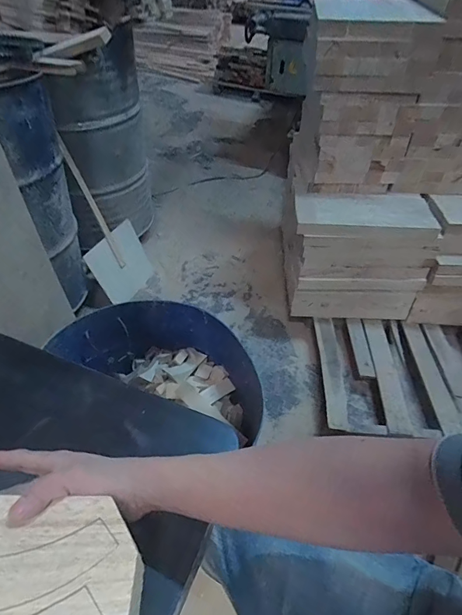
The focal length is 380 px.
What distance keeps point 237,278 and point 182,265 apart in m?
0.313

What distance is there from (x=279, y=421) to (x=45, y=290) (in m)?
0.913

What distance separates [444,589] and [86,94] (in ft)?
5.686

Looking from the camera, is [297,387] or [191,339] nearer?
[191,339]

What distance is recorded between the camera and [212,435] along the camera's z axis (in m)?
0.464

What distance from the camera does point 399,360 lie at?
5.013 ft

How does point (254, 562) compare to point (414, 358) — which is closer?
point (254, 562)

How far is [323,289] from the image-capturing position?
1.520 m

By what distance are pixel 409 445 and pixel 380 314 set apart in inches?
55.88

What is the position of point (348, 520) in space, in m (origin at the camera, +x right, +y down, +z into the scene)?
(0.085, 0.155, 0.277)

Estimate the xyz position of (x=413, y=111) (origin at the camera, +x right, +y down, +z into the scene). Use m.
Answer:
(0.575, -0.619, 1.206)

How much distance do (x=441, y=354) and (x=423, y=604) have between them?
4.593 ft

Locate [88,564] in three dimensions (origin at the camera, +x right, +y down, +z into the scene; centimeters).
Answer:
(-10.7, 19.3, 28.7)

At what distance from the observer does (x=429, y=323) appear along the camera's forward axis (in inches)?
63.49

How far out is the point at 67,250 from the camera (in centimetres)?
147.7

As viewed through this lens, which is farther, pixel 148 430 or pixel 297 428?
pixel 297 428

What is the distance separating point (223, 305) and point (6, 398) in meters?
1.409

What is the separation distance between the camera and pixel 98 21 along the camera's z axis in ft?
4.408

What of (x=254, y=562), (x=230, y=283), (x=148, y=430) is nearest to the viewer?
(x=254, y=562)

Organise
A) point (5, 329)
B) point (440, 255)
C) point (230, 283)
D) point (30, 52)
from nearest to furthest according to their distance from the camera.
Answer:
1. point (5, 329)
2. point (30, 52)
3. point (440, 255)
4. point (230, 283)

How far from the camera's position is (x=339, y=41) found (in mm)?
1061

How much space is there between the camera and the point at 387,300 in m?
1.553

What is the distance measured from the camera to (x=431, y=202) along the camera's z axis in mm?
1434
